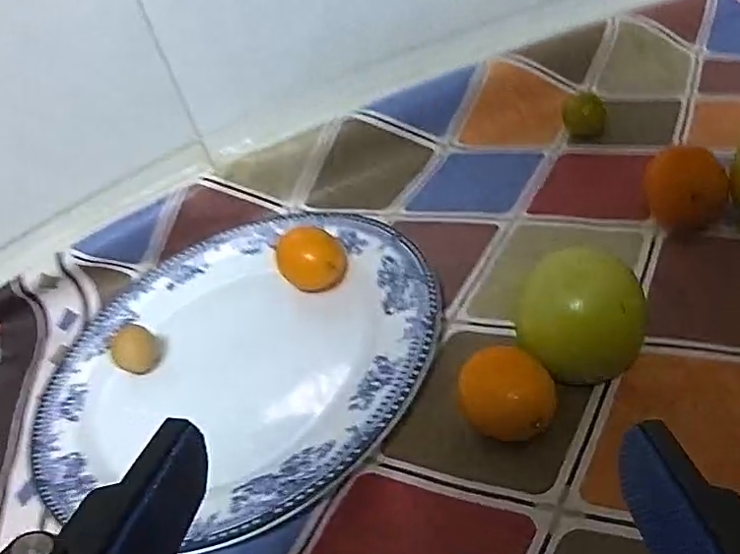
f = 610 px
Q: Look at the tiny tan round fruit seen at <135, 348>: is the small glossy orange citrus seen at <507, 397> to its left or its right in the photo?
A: right
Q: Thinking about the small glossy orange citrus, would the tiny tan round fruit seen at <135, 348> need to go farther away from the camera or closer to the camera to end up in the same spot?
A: closer
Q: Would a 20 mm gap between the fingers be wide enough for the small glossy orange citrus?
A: no
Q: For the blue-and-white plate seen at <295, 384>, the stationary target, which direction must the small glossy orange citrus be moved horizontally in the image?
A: left
